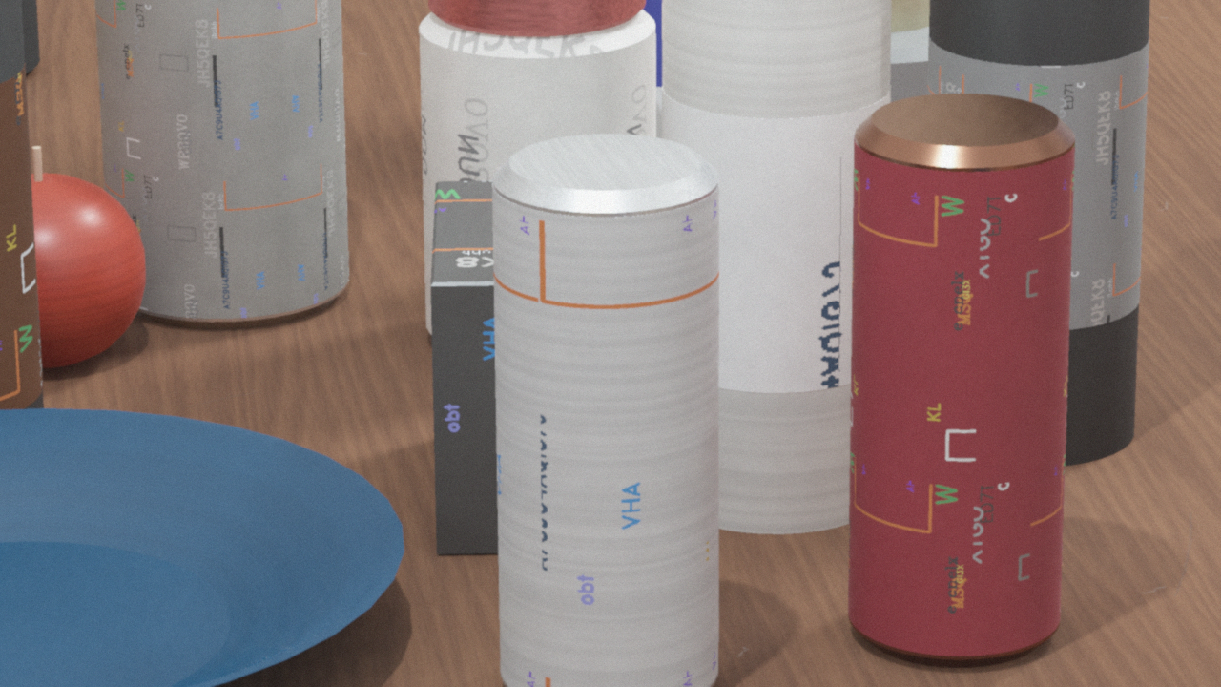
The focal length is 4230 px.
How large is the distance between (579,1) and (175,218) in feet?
0.49

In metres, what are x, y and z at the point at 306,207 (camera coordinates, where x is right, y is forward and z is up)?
(-0.092, 1.276, 0.041)

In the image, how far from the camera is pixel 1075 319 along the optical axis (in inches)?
45.51

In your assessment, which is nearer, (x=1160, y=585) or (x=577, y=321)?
(x=577, y=321)

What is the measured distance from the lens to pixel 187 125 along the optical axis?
4.123 feet

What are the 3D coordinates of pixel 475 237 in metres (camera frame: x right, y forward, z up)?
(-0.036, 1.122, 0.028)

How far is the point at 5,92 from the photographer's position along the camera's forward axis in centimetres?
114.5

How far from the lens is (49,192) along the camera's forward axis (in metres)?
1.23

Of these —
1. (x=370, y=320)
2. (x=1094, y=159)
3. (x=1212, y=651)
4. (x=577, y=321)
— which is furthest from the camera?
(x=370, y=320)

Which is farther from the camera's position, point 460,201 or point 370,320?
point 370,320

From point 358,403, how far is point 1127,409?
0.725ft

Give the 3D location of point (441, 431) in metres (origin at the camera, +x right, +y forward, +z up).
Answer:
(-0.044, 1.100, -0.023)

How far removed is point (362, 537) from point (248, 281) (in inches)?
8.68

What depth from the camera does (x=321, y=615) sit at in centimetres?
103.1

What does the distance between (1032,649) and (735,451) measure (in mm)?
112

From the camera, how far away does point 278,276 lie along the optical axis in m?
1.28

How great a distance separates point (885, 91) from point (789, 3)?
4.2cm

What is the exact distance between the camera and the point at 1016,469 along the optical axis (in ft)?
3.36

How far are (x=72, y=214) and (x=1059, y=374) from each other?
335 mm

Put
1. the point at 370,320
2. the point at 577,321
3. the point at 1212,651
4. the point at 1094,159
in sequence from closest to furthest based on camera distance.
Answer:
the point at 577,321, the point at 1212,651, the point at 1094,159, the point at 370,320

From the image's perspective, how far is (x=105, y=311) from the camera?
123.1 cm

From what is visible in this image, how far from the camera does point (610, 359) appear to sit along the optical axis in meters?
0.98
